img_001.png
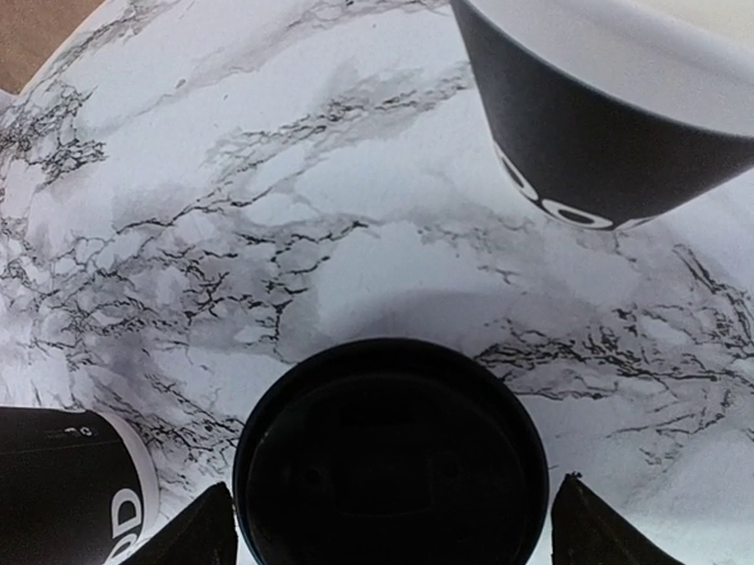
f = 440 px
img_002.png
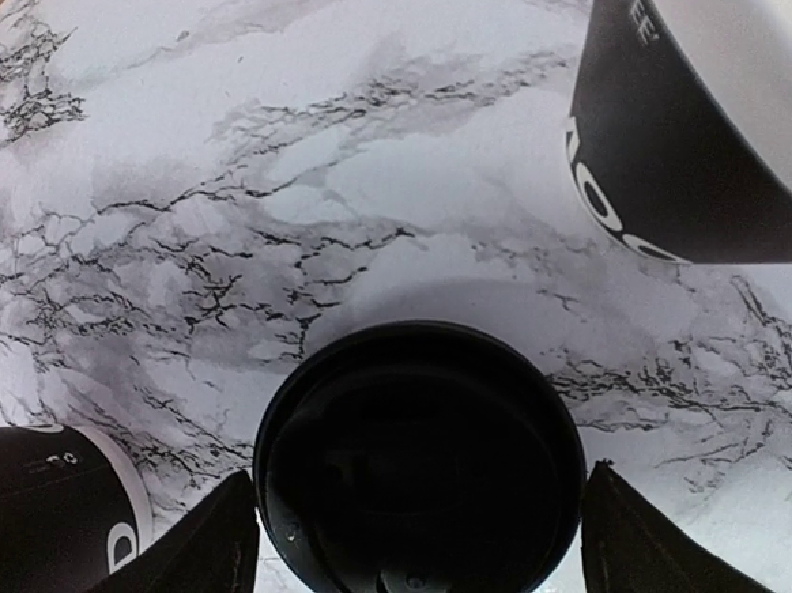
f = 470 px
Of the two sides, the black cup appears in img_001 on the right.
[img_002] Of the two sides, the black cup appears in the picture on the left.
